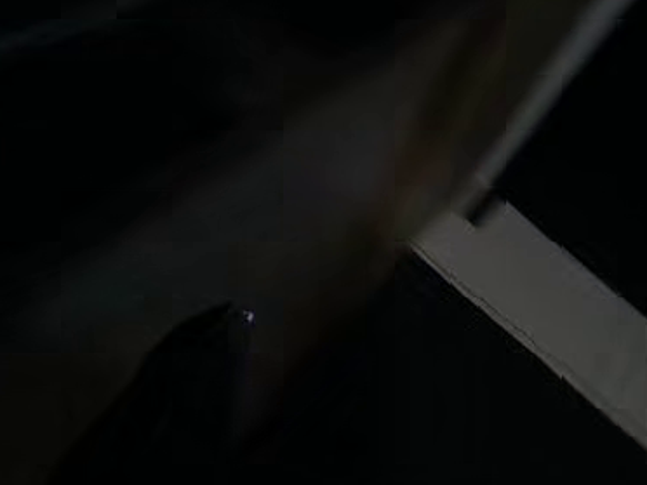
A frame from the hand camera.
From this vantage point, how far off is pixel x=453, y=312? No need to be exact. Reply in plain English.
Its depth is about 92 cm.
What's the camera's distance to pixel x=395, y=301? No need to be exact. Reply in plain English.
Pixel x=395, y=301 sits about 90 cm away.
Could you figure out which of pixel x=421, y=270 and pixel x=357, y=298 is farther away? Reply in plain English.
Pixel x=421, y=270 lies farther out.
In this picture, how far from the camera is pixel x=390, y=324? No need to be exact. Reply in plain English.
Approximately 89 cm.
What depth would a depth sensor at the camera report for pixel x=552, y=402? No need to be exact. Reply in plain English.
90 cm from the camera.
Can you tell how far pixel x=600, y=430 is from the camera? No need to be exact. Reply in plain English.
Roughly 88 cm.
